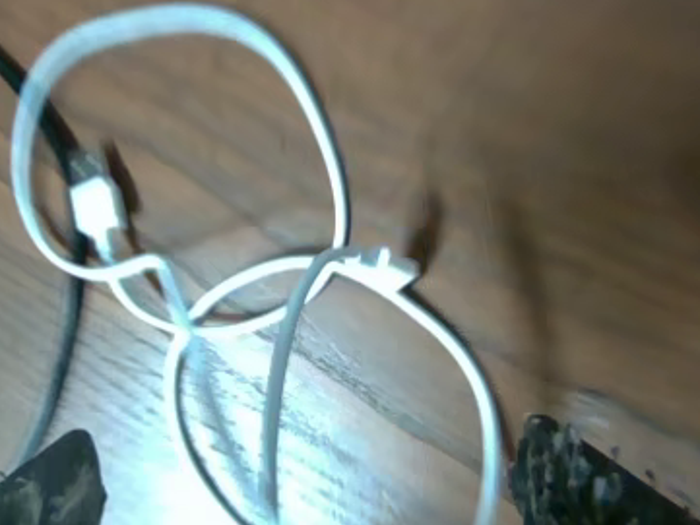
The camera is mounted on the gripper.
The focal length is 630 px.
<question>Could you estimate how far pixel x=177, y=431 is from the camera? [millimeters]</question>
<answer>Around 194 millimeters.</answer>
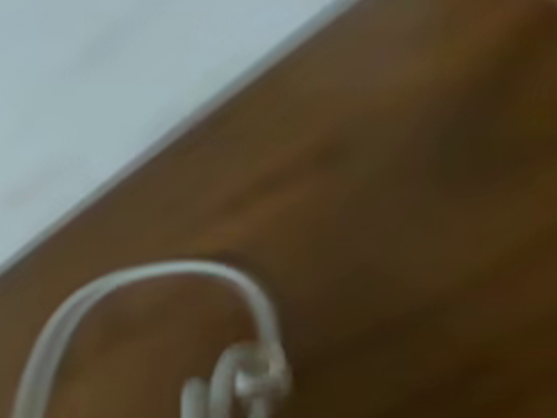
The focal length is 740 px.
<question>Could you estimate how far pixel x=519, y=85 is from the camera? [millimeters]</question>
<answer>Around 256 millimeters.</answer>
